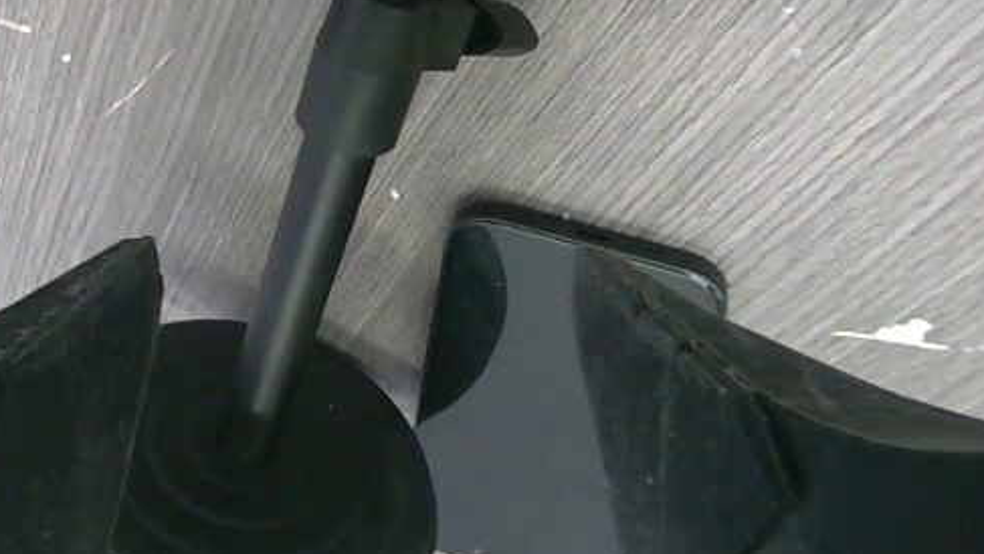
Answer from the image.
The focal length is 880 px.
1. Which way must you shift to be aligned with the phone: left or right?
right
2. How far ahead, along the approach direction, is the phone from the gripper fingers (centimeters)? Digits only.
2.4
